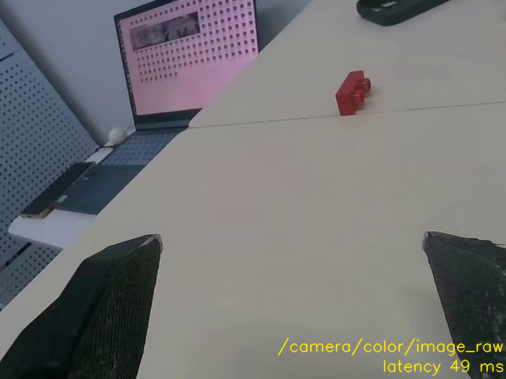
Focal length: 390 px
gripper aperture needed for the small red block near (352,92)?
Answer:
I'd say 2.2 cm.
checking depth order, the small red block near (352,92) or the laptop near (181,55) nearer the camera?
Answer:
I'd say the small red block.
